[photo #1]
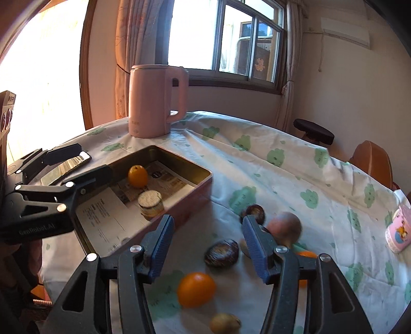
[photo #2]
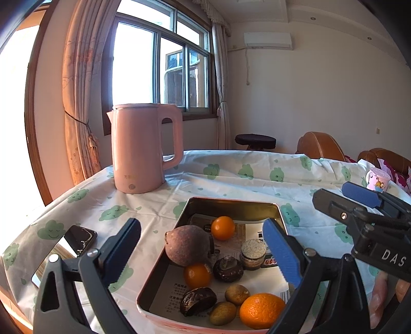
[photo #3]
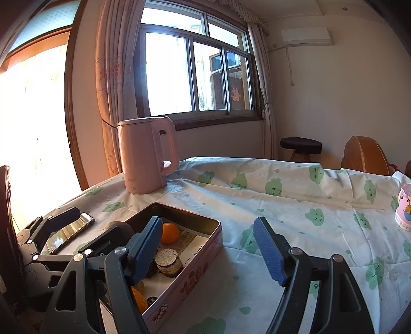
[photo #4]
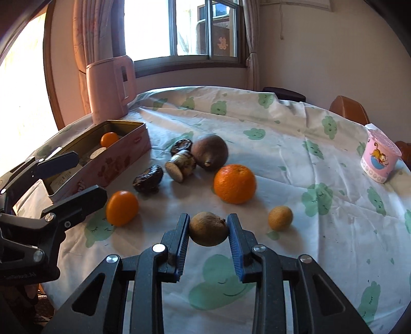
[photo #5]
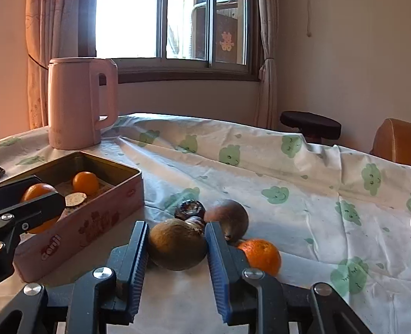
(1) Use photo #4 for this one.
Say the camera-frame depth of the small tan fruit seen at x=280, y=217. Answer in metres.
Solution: The small tan fruit seen at x=280, y=217 appears at a camera distance of 0.133 metres.
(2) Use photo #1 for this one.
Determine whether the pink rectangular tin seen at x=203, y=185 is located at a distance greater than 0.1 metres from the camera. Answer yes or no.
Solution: Yes
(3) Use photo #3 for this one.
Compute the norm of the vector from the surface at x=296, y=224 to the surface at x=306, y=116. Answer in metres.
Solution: The direct distance between the surface at x=296, y=224 and the surface at x=306, y=116 works out to 2.341 metres.
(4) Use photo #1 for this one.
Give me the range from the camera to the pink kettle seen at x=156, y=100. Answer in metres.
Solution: The pink kettle seen at x=156, y=100 is at a depth of 0.380 metres.
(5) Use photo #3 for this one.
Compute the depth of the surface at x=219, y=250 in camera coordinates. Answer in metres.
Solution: From the lens, the surface at x=219, y=250 is about 0.229 metres away.
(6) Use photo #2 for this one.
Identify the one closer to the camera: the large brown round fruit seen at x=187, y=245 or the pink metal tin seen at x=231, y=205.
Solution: In the comparison between the large brown round fruit seen at x=187, y=245 and the pink metal tin seen at x=231, y=205, the closer to the camera is the large brown round fruit.
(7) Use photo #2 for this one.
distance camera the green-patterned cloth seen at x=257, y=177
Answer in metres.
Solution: Relative to the camera, the green-patterned cloth seen at x=257, y=177 sits at a depth of 0.420 metres.
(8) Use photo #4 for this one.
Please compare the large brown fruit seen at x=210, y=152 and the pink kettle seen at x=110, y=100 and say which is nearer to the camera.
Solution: In the comparison between the large brown fruit seen at x=210, y=152 and the pink kettle seen at x=110, y=100, the closer to the camera is the large brown fruit.
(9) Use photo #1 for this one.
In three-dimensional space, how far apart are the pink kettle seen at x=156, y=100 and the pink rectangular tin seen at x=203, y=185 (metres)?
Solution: As the crow flies, the pink kettle seen at x=156, y=100 to the pink rectangular tin seen at x=203, y=185 is 0.307 metres.
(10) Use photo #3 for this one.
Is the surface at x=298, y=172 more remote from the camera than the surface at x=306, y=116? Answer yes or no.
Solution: No
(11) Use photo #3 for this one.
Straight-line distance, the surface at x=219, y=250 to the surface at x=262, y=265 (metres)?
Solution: A string stretched from the surface at x=219, y=250 to the surface at x=262, y=265 would measure 0.071 metres.
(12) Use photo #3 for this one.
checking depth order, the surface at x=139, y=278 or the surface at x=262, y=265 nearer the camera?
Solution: The nearer to the camera, of the surface at x=139, y=278 and the surface at x=262, y=265, is the surface at x=139, y=278.
